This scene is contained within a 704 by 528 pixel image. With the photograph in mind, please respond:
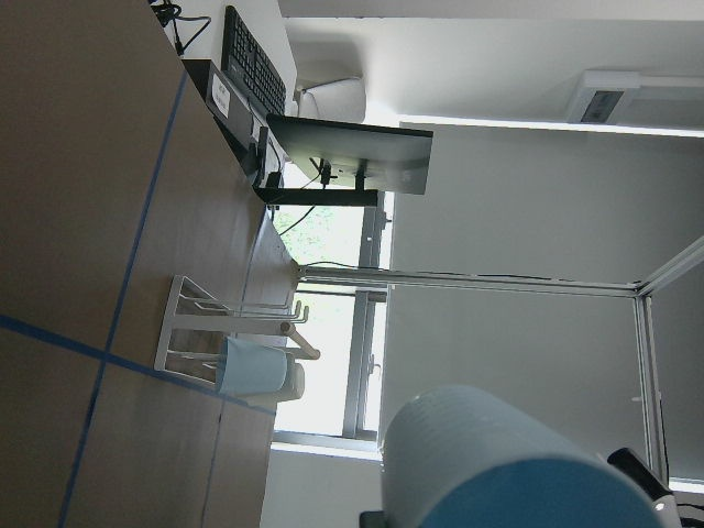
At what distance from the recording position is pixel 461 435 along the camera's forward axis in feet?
0.625

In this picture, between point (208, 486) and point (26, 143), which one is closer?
point (26, 143)

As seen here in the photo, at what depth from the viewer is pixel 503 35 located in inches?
86.50

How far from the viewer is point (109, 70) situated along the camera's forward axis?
535 millimetres

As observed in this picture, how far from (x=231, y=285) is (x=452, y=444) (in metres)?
0.790

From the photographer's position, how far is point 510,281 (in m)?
1.350

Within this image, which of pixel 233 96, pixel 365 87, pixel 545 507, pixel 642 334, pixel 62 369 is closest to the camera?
pixel 545 507

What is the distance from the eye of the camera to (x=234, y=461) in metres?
1.005

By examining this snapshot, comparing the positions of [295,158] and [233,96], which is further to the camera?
[295,158]

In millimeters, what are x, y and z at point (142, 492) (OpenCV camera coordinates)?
(-271, 291, 659)

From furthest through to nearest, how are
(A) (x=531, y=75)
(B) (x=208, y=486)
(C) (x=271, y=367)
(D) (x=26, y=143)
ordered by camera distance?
(A) (x=531, y=75)
(B) (x=208, y=486)
(C) (x=271, y=367)
(D) (x=26, y=143)

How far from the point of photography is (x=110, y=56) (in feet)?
1.755

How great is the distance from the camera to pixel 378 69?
2.465m

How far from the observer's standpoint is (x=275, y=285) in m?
1.211

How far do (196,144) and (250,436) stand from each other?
64.0cm

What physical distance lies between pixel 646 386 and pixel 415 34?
170.7 cm

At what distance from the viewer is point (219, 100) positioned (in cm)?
91.0

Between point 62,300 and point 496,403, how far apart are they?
43.2 centimetres

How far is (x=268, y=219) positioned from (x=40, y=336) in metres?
0.691

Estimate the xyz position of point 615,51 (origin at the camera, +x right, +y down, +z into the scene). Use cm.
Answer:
(114.5, -94.1, 222.1)

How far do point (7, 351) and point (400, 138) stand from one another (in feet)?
2.369

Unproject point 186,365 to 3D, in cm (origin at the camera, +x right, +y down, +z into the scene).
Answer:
(-24.8, 14.7, 76.3)

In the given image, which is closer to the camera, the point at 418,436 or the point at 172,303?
the point at 418,436
